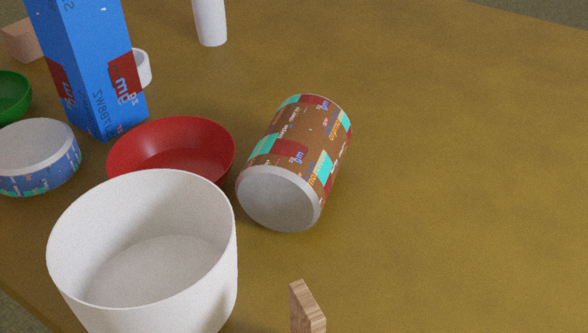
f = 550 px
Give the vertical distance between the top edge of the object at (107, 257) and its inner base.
0.070 m
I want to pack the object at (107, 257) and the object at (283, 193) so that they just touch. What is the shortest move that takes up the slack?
0.028 m
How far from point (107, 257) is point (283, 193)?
0.153 m
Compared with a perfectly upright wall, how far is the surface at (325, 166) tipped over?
30 degrees
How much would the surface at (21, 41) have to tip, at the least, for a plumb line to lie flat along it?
0 degrees
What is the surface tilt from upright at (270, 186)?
0 degrees
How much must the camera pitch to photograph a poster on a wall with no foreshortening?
42 degrees
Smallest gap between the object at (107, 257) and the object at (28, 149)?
0.107 m
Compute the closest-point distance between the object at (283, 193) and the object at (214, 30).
0.226 m
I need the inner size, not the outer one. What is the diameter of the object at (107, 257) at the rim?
0.124 m
